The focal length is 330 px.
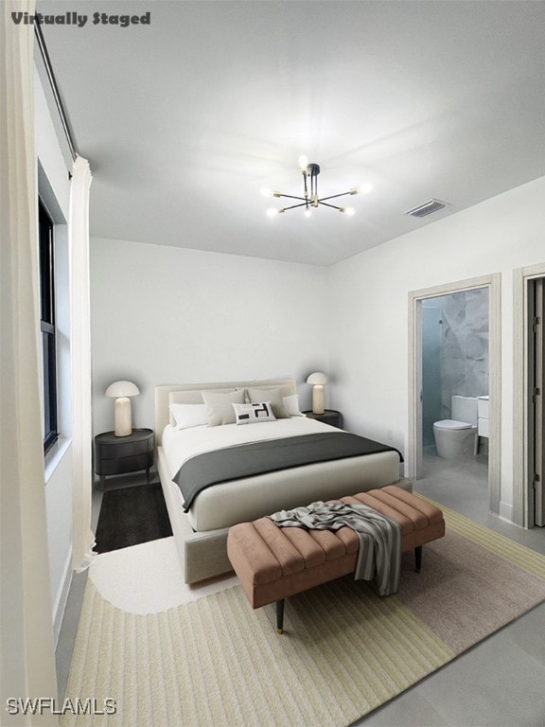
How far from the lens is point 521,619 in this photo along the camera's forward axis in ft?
5.94

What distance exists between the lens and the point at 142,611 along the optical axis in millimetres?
1891

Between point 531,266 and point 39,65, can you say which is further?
point 531,266

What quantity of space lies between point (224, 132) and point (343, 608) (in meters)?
2.86

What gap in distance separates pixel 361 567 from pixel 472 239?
9.51 ft

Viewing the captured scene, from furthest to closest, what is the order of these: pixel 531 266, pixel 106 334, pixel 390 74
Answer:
pixel 106 334
pixel 531 266
pixel 390 74

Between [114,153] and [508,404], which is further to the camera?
[508,404]

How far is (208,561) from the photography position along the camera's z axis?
6.84 ft

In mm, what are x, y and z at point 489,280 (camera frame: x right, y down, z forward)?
(1902, -725, 2914)

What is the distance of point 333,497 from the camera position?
99.7 inches

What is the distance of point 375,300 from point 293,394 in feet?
5.47

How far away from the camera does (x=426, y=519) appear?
209cm

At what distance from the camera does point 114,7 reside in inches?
50.2

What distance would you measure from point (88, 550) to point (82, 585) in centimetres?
25

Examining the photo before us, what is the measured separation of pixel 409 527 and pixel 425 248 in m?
2.77

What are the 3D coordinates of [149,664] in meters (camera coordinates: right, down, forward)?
(-0.58, 1.41, 1.56)

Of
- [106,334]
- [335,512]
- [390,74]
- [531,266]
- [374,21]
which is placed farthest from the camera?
[106,334]

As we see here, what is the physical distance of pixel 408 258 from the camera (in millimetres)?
3715

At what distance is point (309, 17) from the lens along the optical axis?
4.30 ft

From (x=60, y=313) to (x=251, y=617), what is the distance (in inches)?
91.9

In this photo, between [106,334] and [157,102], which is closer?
[157,102]

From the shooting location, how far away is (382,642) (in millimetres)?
1669

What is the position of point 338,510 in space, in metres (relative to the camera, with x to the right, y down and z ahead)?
(0.42, 0.95, 2.15)
